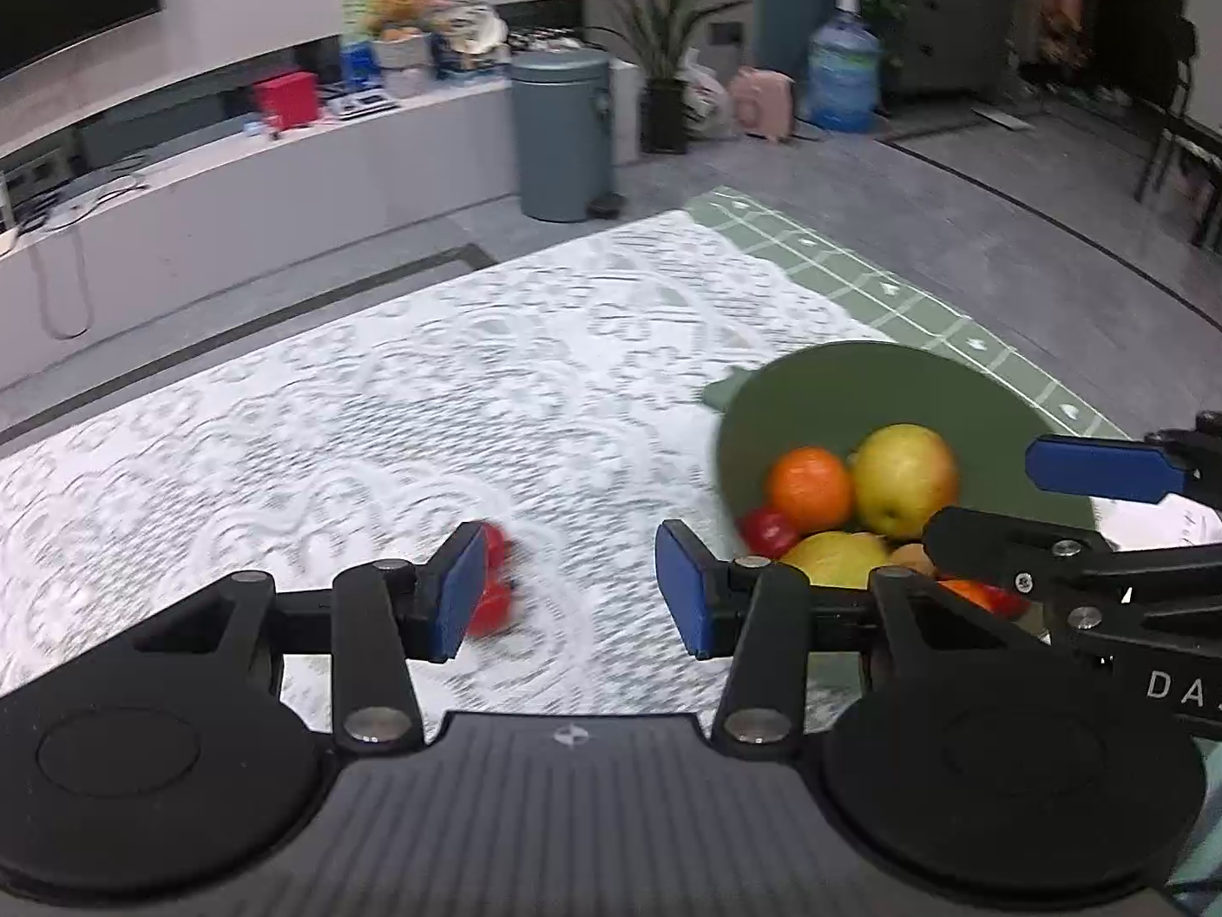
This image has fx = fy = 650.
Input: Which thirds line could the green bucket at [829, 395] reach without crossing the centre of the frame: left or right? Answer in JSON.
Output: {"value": "right"}
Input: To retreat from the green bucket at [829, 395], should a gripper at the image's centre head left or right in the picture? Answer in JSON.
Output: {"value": "left"}
